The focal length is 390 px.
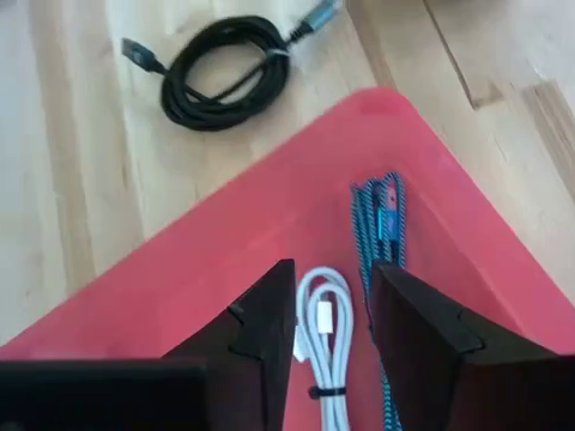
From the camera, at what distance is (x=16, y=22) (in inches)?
14.20

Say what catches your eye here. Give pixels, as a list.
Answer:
- blue braided cable (382, 228)
- white cable (326, 329)

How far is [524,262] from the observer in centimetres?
19.2

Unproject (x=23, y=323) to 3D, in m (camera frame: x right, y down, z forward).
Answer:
(-0.193, 0.079, 0.292)

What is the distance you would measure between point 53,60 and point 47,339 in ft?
0.79

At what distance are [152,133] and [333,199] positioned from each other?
14.5 cm

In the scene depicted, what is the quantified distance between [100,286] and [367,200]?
0.15 m

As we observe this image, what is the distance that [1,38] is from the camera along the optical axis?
1.191 feet

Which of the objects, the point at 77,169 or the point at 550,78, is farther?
the point at 77,169

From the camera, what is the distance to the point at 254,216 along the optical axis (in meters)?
0.23

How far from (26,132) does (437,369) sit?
36.9cm

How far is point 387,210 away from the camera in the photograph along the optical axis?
8.20 inches

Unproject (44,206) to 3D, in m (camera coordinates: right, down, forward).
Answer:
(-0.186, -0.007, 0.307)

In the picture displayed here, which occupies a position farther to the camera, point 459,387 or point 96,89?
point 96,89

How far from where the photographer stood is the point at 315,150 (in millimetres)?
196

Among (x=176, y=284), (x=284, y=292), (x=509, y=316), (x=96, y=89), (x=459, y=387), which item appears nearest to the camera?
(x=459, y=387)

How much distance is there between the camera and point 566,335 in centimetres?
18.1

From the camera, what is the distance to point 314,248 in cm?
22.8
